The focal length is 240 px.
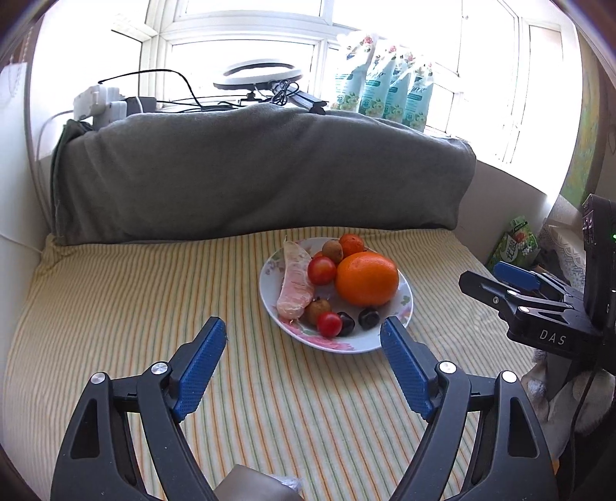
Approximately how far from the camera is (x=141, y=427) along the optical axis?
0.421 feet

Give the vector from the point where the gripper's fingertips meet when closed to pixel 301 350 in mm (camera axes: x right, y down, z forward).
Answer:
(-1, 61, 94)

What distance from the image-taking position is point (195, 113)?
0.222 meters

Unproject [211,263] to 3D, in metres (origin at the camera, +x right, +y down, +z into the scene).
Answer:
(-0.125, 0.010, 0.306)

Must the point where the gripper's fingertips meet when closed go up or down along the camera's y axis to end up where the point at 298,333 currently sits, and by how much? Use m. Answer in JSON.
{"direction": "down", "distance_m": 0.036}

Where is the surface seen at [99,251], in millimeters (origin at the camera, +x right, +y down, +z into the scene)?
(-324, -7, 273)

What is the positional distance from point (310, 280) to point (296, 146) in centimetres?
17.5

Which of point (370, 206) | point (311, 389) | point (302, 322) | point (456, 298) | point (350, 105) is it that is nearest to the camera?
point (311, 389)

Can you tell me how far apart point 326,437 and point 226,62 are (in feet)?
3.920

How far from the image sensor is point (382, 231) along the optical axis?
39.8 centimetres

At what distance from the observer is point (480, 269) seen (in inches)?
14.04

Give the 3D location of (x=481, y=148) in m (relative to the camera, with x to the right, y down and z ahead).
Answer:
(1.297, -0.777, 1.221)

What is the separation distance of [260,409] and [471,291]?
0.196 metres

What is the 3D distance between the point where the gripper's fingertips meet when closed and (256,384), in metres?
0.110

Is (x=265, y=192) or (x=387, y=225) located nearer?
(x=265, y=192)

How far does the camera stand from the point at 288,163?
301mm

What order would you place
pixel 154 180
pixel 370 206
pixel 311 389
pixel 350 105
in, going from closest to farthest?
pixel 311 389
pixel 154 180
pixel 370 206
pixel 350 105

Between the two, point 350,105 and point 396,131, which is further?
point 350,105

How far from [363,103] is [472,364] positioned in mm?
545

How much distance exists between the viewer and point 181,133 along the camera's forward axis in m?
0.229

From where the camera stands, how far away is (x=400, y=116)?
46.1 cm

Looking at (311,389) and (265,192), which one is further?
(265,192)

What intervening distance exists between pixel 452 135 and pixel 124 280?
5.511 feet

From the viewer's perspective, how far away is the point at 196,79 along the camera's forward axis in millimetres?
742

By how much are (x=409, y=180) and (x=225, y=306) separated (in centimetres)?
35.2

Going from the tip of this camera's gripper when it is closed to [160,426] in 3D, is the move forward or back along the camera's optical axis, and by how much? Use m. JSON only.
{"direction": "back", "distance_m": 0.086}

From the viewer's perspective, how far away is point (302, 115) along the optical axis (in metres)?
0.278
